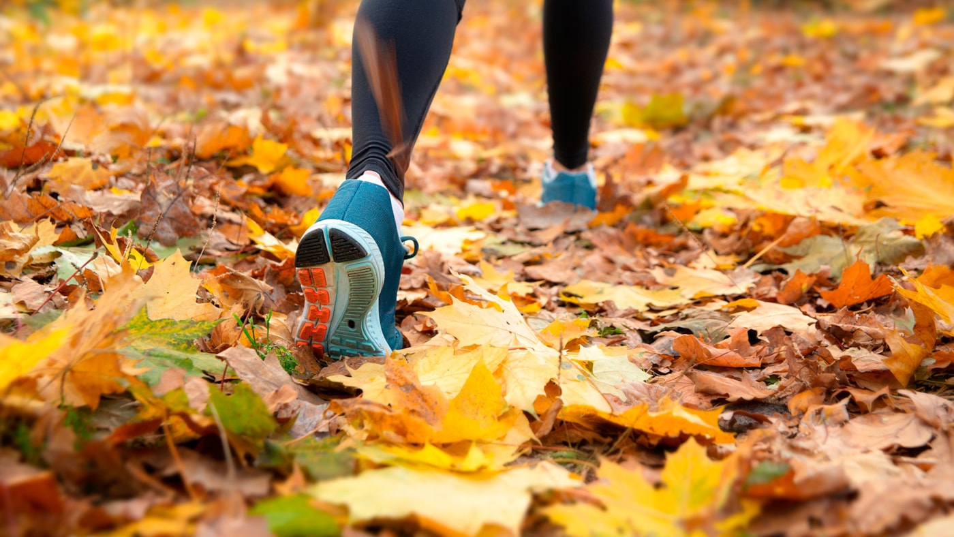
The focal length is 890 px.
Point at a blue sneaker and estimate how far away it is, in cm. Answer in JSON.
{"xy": [352, 276], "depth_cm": 82.5}
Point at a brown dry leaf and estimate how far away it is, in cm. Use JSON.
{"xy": [92, 347], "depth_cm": 64.8}
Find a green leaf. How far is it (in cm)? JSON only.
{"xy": [169, 346], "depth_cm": 72.5}
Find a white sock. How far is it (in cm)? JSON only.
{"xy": [394, 200], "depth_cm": 89.0}
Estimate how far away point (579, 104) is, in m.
1.222
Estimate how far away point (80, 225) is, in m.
1.030
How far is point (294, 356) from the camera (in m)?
0.859
